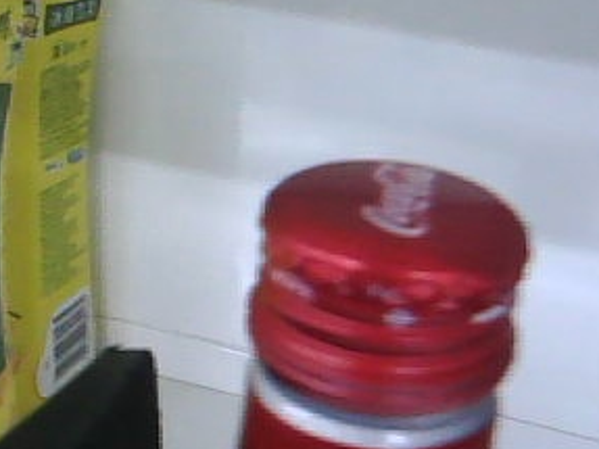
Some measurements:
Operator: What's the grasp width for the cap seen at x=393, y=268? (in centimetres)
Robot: 2.4
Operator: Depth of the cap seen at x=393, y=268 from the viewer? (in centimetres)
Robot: 9.3
